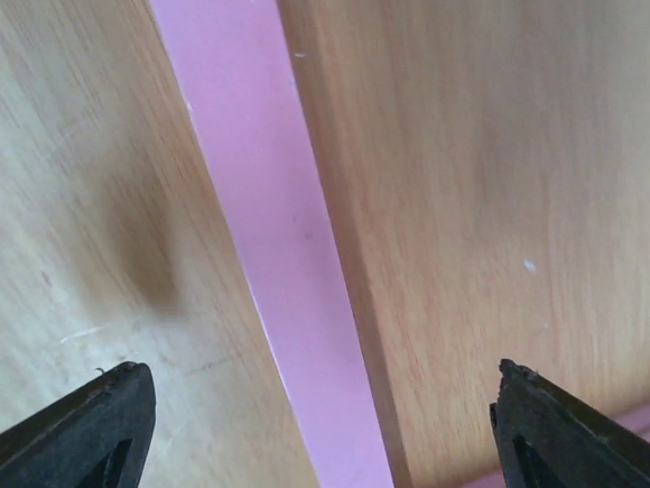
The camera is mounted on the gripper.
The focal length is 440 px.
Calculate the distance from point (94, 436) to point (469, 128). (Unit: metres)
0.106 m

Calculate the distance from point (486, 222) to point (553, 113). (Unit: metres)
0.034 m

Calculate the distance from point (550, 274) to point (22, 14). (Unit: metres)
0.153 m

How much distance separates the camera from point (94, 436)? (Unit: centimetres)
7.2 cm

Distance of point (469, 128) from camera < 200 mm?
yep

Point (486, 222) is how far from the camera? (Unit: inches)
5.0 in

